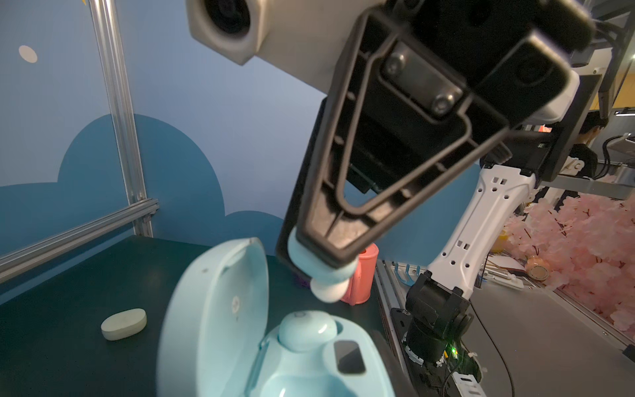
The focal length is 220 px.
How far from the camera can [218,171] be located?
2.076 ft

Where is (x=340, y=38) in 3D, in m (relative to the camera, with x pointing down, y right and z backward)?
(-0.075, 0.013, -0.098)

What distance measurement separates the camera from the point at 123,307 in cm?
43.5

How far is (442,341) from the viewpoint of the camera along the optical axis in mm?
353

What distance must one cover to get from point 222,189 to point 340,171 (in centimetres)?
64.7

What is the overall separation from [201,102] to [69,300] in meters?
0.49

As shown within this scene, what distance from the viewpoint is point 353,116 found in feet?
0.24

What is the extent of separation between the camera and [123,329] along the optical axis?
0.37 metres

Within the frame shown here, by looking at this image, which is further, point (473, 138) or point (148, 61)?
point (148, 61)

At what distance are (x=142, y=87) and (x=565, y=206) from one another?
1.30 m

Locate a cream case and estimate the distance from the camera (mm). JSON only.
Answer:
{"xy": [123, 323], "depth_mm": 375}

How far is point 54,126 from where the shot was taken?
1.481 feet

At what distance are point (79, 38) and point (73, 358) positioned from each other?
0.59m

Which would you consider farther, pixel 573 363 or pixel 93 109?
pixel 93 109

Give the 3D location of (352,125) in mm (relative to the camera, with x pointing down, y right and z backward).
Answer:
(-29, 13, -73)

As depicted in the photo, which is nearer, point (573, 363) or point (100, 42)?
point (573, 363)

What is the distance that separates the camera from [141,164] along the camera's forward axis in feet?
2.06

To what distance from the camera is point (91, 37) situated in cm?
49.3

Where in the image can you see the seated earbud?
(306, 330)
